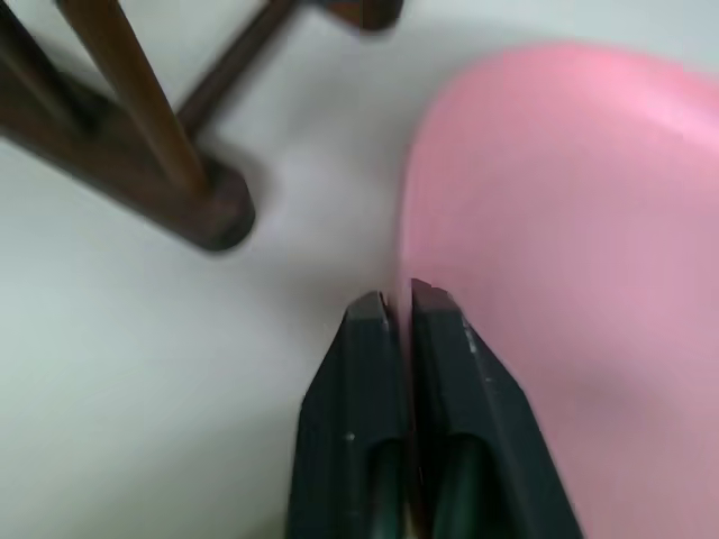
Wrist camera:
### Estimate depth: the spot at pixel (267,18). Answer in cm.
The camera is 17.1 cm from the spot at pixel (267,18).

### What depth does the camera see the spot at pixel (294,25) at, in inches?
I'd estimate 7.2 in.

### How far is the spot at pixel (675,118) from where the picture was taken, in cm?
About 16.4 cm from the camera.

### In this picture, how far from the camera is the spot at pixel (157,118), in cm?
I'd say 11.3 cm.

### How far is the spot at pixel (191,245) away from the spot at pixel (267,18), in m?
About 0.094 m, straight-line.

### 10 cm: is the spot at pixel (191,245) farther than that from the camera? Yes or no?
yes

